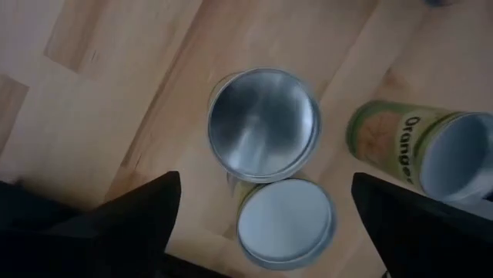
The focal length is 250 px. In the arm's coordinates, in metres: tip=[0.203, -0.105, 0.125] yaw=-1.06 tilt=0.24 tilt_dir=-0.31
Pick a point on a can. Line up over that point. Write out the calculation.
Can: pixel (425, 143)
Going straight down, the gripper lands at: (253, 161)
Offset right in the image ≈ 0.118 m
Offset up in the image ≈ 0.007 m
Image right, in the arm's axes = (cos(yaw), sin(yaw)) = (cos(-1.06), sin(-1.06)) = (0.489, -0.872)
Image up, in the arm's axes = (-sin(yaw), cos(yaw)) = (0.872, 0.489)
Move = offset right * image right + offset up * image up = 0.118 * (0.489, -0.872) + 0.007 * (0.872, 0.489) = (0.064, -0.099) m
New position = tip + move = (0.203, -0.105) + (0.064, -0.099) = (0.267, -0.204) m
Distance to move = sqrt(0.064^2 + (-0.099)^2) = 0.118 m
Already lined up (within 0.02 m)? 0.118 >= 0.02, so no
